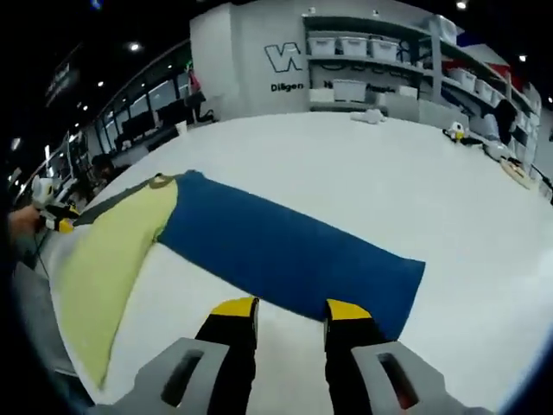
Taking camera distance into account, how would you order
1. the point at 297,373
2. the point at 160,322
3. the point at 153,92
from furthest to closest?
the point at 153,92
the point at 160,322
the point at 297,373

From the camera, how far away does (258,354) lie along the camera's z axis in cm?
10.7

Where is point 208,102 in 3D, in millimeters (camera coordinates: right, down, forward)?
(-1075, -1573, 1992)

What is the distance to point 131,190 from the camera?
1.213ft

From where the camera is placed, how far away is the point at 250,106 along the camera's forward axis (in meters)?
2.34

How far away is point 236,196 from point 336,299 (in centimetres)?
19.8

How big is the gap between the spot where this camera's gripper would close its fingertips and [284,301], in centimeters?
2.4

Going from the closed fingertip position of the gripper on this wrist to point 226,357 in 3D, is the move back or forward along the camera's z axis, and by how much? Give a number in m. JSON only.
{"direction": "back", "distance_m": 0.077}

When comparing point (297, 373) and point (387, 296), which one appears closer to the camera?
point (297, 373)

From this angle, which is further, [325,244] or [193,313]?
[325,244]

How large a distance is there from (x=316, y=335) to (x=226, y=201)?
0.687 ft

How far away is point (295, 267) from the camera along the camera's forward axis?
0.17 m

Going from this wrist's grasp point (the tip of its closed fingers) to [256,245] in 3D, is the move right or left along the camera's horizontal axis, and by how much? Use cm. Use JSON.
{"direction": "left", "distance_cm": 4.4}

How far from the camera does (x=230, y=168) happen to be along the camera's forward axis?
364mm

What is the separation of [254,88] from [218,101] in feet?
1.99

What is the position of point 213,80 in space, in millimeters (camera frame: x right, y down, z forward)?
(-1032, -1924, 1907)

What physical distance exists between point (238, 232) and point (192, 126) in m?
2.50

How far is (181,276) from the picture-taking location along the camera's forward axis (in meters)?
0.17

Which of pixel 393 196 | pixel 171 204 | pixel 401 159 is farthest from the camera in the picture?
pixel 401 159

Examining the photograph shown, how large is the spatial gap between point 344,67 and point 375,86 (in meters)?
0.48

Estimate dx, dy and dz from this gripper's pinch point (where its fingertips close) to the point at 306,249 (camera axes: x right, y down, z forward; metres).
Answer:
(0.008, -0.022, 0.054)

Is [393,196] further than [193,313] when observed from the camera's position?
Yes

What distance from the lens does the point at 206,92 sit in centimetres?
202.2

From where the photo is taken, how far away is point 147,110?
2934 mm

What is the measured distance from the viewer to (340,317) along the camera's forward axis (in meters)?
0.08

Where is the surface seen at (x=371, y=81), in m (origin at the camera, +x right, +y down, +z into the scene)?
(1.138, -1.805, 1.752)

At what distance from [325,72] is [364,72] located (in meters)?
0.53
